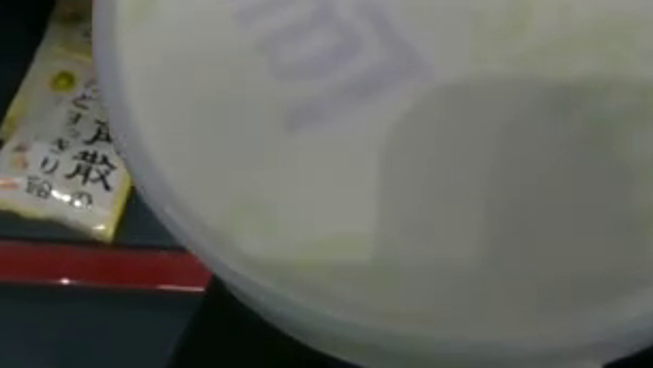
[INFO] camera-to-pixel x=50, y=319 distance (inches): 40.9
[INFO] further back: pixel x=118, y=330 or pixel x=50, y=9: pixel x=118, y=330
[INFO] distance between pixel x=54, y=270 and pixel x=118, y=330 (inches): 14.8
